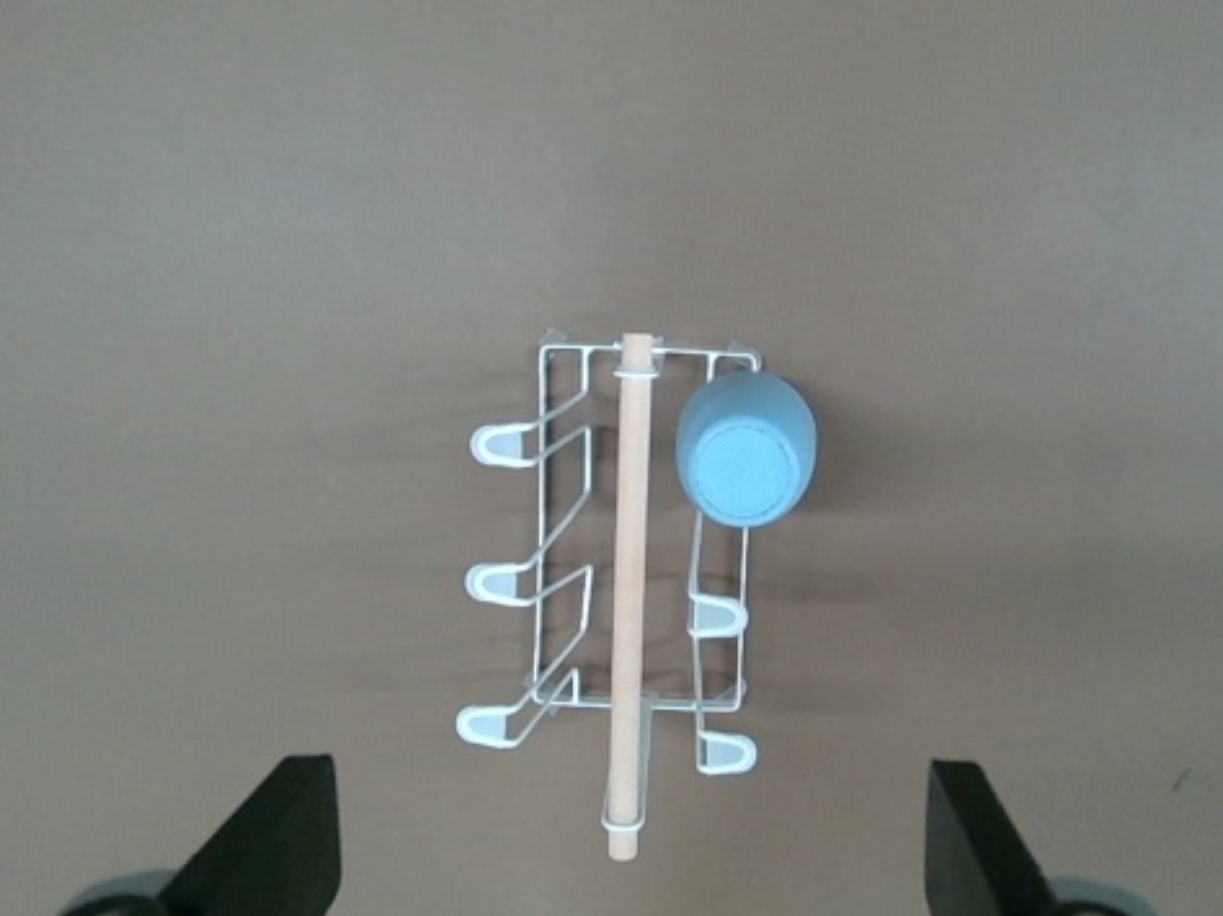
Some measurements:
Query: Does a 4 inches opening suffice to grasp the cup across its width?
(A) Yes
(B) No
Result: A
Query: Please tell me the depth of the cup as seen from the camera.
(A) 18.3 inches
(B) 10.5 inches
(C) 6.0 inches
Result: A
